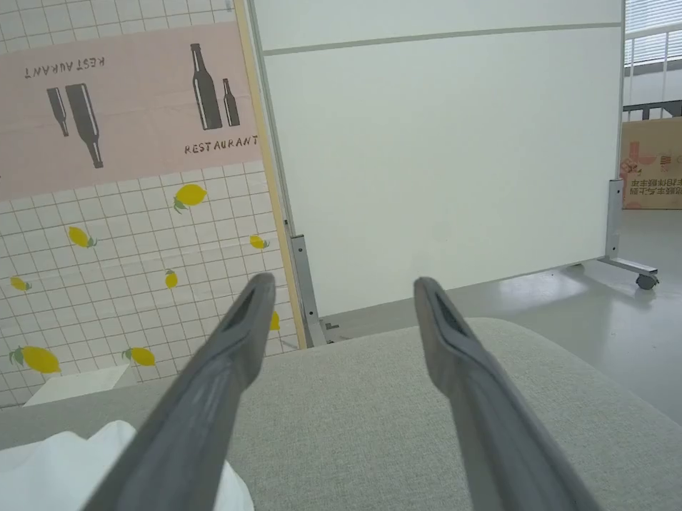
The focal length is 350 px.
### Compared to 2000 mm, is the white board at pixel (447, 133) wider? Reply YES or NO.
NO

### Give me the range from the camera to the lemon-print cloth.
201 mm

### Camera distance of the white board at pixel (447, 133)?
1056 mm

### Give me the depth of the cardboard box.
1754 mm

